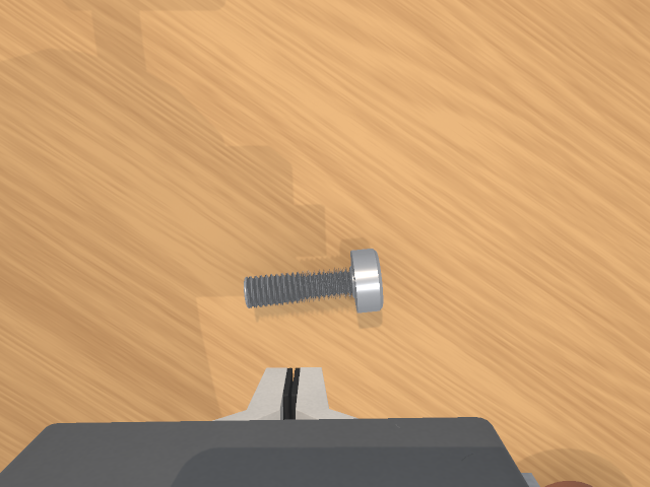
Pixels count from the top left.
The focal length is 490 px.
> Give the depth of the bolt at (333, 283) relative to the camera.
9.1 inches
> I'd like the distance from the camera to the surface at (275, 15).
9.4 inches
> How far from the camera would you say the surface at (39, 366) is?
10.1 inches
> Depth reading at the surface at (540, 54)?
9.5 inches
